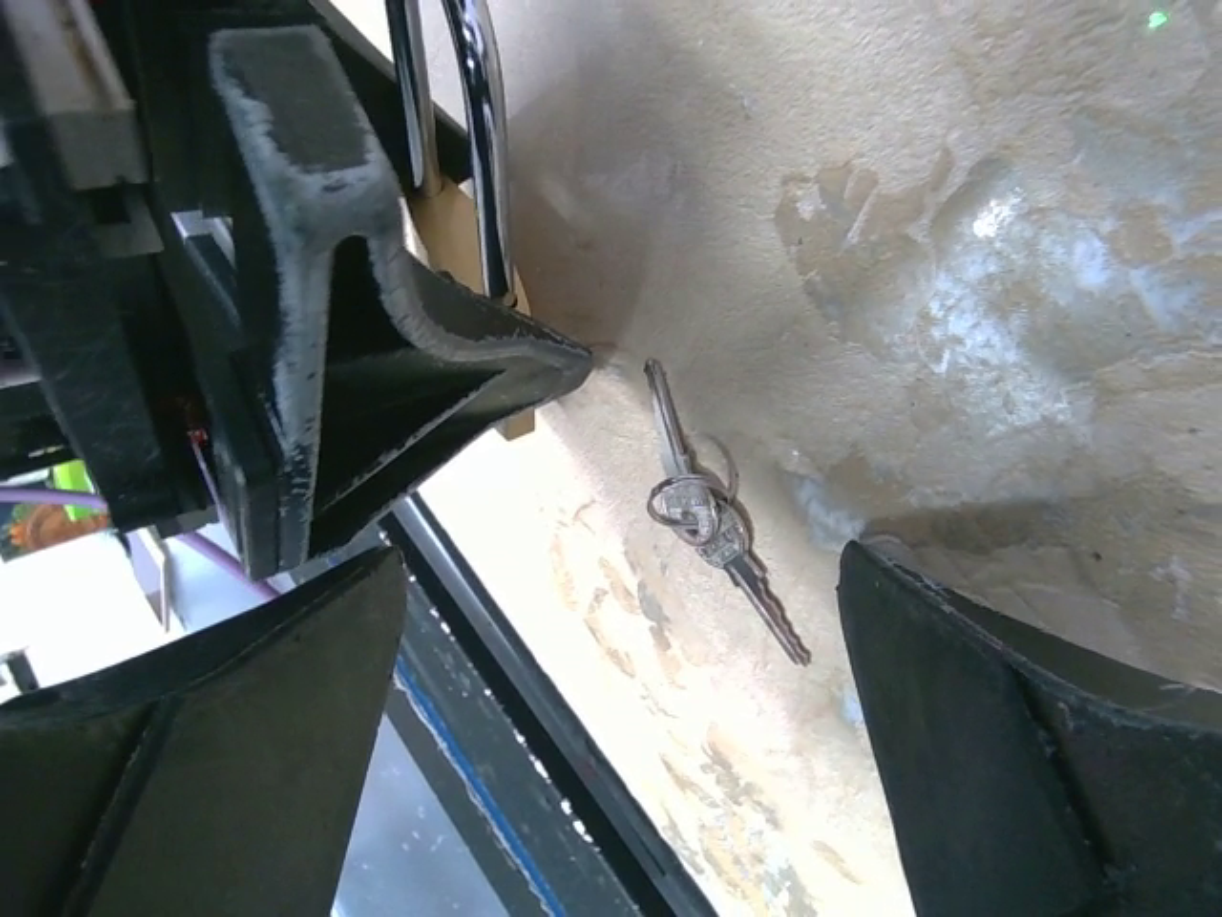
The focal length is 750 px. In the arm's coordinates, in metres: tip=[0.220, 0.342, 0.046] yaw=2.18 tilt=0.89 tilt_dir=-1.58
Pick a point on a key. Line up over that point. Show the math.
Key: pixel (728, 553)
Spot straight below the gripper: (727, 506)
Error right in the image ≈ 0.001 m
Error up in the image ≈ -0.011 m
Image right, in the arm's axes = (cos(yaw), sin(yaw)) = (cos(2.18), sin(2.18)) = (-0.572, 0.820)
Image up, in the arm's axes = (-sin(yaw), cos(yaw)) = (-0.820, -0.572)
Move = error right · image right + error up · image up = 0.001 · (-0.572, 0.820) + (-0.011) · (-0.820, -0.572) = (0.008, 0.007) m
Target = tip + move = (0.220, 0.342) + (0.008, 0.007) = (0.228, 0.349) m
Length of the move = √(0.008² + 0.007²) = 0.011 m
Lined up before the move (within 0.02 m)? 0.011 < 0.02, so yes
